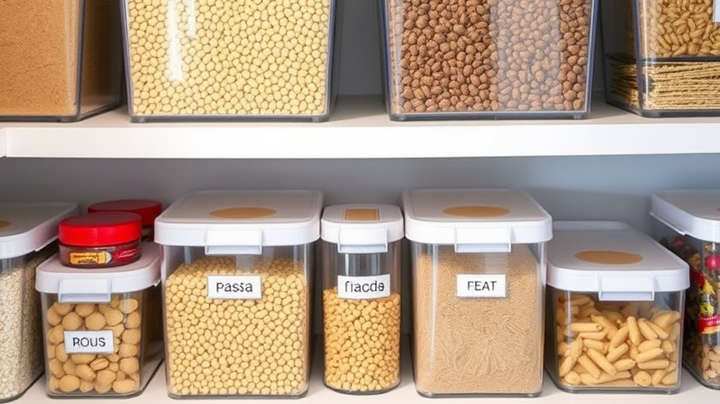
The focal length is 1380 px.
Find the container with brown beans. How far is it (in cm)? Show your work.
Pixel: (486, 7)
Edges: (380, 5), (595, 12)
Apparent size = √((595 - 380)² + (12 - 5)²) = 215 px
Real size ≈ 20.9 cm
Distance from the camera = focal length · real size / apparent size = 1380 · 20.9 / 215 = 134.1 cm
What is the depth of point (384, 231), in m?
1.381
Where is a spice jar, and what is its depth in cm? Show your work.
Pixel: (99, 240)
Edges: (59, 244), (141, 235)
Apparent size = √((141 - 59)² + (244 - 235)²) = 82 px
Real size ≈ 8.2 cm
Distance from the camera = focal length · real size / apparent size = 1380 · 8.2 / 82 = 138.0 cm
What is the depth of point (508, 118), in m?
1.364
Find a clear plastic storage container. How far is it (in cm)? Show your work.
Pixel: (230, 9)
Edges: (124, 11), (339, 6)
Apparent size = √((339 - 124)² + (11 - 6)²) = 215 px
Real size ≈ 21.0 cm
Distance from the camera = focal length · real size / apparent size = 1380 · 21.0 / 215 = 134.8 cm
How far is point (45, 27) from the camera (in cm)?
135.2
